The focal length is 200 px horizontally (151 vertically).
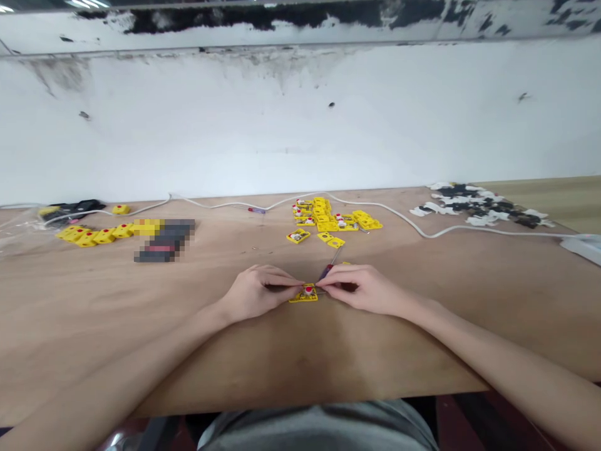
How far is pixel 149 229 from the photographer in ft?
1.596

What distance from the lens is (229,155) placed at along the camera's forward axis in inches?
20.77

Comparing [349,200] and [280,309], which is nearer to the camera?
[280,309]

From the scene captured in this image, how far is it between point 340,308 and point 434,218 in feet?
1.335

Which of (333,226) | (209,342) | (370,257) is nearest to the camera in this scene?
(209,342)

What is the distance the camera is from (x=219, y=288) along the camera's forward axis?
0.347 m

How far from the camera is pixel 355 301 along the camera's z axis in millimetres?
293

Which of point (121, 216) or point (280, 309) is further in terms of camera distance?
point (121, 216)

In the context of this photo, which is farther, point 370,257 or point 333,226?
point 333,226

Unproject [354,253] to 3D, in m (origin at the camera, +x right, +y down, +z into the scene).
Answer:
(0.112, 0.078, 0.428)

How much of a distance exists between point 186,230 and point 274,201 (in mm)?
272

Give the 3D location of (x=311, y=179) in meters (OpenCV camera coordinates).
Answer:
(0.031, -0.193, 0.632)

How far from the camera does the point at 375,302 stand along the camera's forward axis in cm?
28.1

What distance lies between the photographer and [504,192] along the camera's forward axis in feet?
2.245

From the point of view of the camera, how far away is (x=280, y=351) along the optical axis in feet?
0.886

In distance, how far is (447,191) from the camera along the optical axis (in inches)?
27.08

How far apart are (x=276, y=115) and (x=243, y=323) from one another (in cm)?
57.8

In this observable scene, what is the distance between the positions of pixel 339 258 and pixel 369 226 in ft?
0.492

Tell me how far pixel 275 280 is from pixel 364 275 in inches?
5.25

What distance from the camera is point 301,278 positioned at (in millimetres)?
363

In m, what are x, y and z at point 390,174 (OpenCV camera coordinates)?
(0.281, -0.212, 0.657)

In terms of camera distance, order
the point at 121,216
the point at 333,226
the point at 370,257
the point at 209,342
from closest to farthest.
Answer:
the point at 209,342
the point at 370,257
the point at 333,226
the point at 121,216

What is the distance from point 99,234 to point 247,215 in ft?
1.214
